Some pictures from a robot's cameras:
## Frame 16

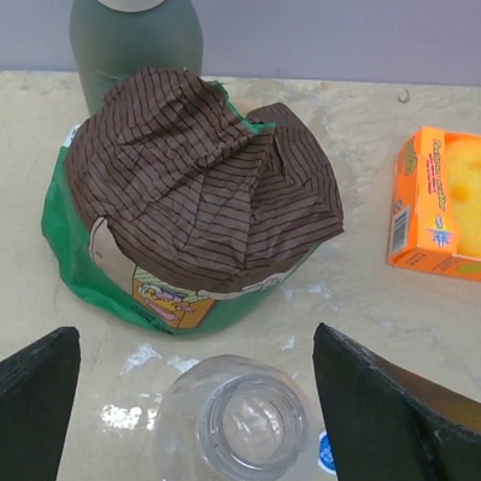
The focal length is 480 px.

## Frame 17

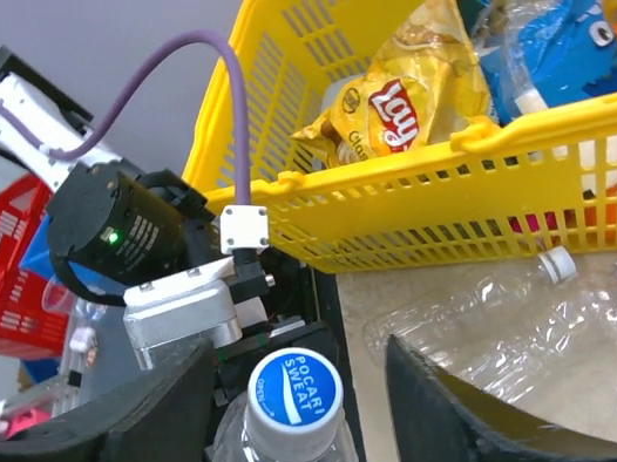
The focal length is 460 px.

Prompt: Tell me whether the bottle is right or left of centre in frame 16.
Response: left

